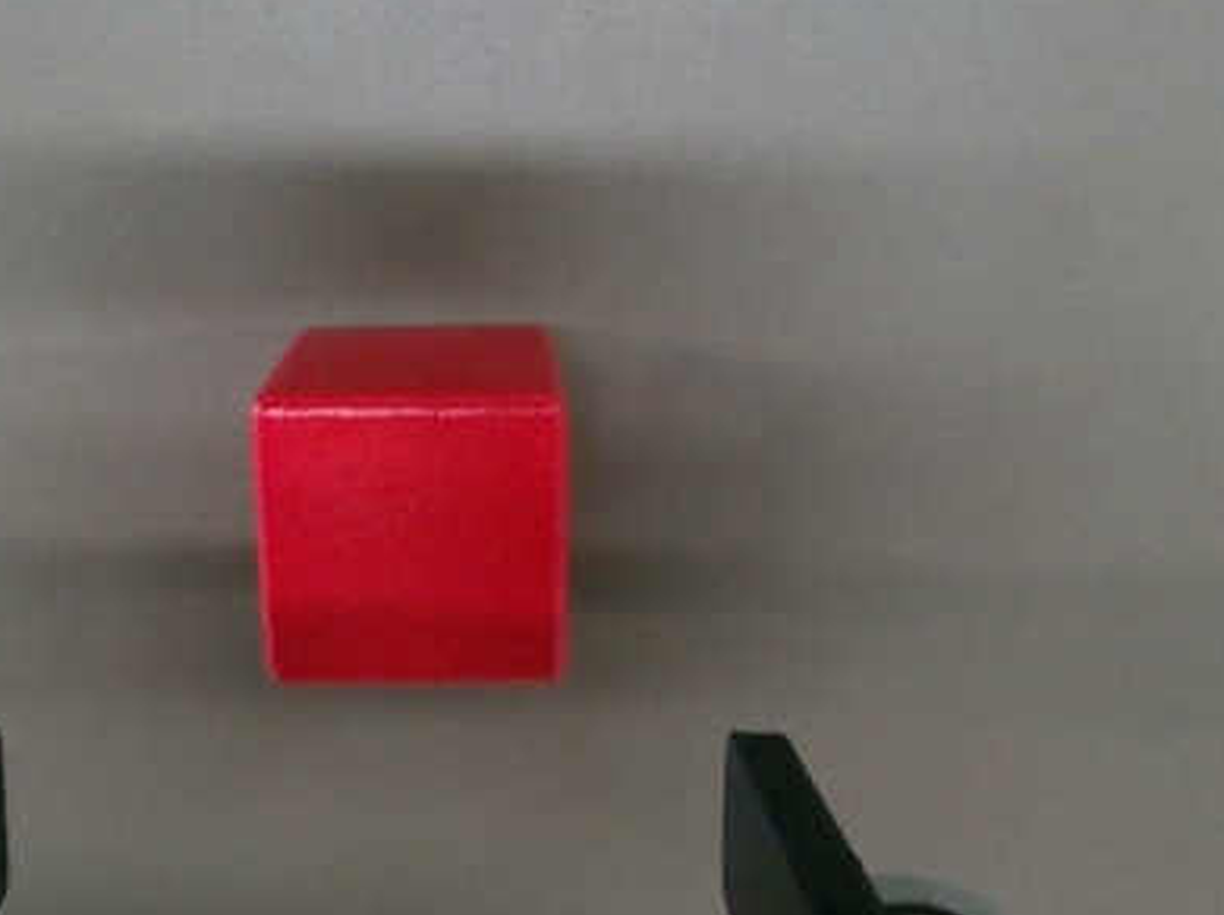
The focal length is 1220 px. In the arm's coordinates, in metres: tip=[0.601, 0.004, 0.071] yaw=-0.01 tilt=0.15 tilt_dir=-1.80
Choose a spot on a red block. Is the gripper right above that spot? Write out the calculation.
Red block: at (410, 444)
Spot straight below the gripper: (387, 630)
Gap right in the image ≈ 0.005 m
Gap up in the image ≈ 0.032 m
Image right, in the arm's axes = (cos(yaw), sin(yaw)) = (cos(-0.01), sin(-0.01)) = (1.000, -0.010)
Image up, in the arm's axes = (-sin(yaw), cos(yaw)) = (0.010, 1.000)
Move = gap right × image right + gap up × image up = 0.005 × (1.000, -0.010) + 0.032 × (0.010, 1.000) = (0.005, 0.032) m
Target = tip + move = (0.601, 0.004) + (0.005, 0.032) = (0.606, 0.036) m
Distance to move = √(0.005² + 0.032²) = 0.032 m
Lined up (within 0.02 m)? 0.032 ≥ 0.02, so no
